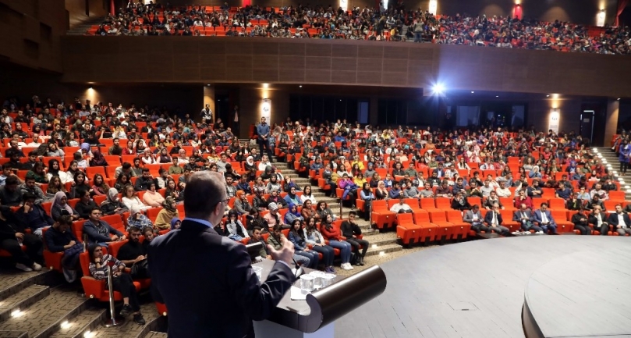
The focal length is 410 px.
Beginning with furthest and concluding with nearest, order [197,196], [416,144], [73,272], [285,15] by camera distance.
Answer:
[285,15]
[416,144]
[73,272]
[197,196]

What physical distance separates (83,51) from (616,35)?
703 inches

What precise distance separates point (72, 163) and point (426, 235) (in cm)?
598

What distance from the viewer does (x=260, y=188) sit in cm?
725

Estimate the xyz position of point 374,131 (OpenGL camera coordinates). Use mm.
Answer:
(1926, 1216, -13164)

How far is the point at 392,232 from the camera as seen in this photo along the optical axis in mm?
7684

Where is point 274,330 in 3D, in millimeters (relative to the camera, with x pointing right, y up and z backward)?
(-148, -587, -1474)

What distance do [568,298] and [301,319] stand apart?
2326mm

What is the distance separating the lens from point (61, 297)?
390 centimetres

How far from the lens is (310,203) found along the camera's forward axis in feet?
21.4

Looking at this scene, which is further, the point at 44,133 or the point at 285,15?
the point at 285,15

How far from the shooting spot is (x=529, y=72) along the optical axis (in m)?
13.2

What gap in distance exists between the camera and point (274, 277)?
1.21 m

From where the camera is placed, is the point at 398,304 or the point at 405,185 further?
the point at 405,185

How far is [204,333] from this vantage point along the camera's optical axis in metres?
1.17

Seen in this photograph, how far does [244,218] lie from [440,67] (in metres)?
9.27

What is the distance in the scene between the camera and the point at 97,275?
12.5 ft

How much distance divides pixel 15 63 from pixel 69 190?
6673mm

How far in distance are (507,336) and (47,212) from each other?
17.1 ft

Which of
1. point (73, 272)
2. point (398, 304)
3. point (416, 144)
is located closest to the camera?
point (398, 304)

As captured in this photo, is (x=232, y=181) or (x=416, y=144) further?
(x=416, y=144)

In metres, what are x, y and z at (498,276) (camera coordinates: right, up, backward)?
(1.82, -1.07, -4.03)

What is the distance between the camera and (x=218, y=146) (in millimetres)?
9734
